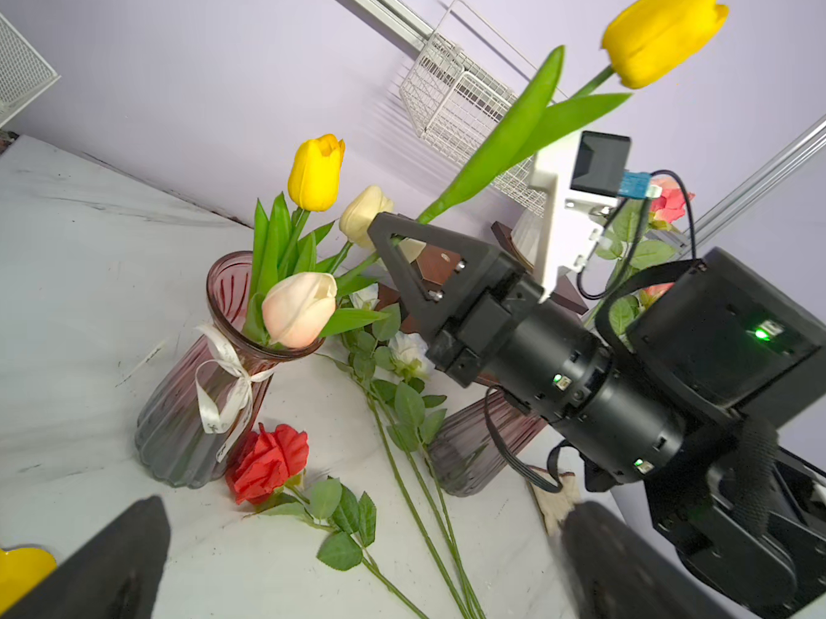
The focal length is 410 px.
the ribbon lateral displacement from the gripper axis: 9.4 centimetres to the left
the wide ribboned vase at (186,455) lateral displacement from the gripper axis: 16.3 centimetres to the left
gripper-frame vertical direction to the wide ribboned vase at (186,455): down
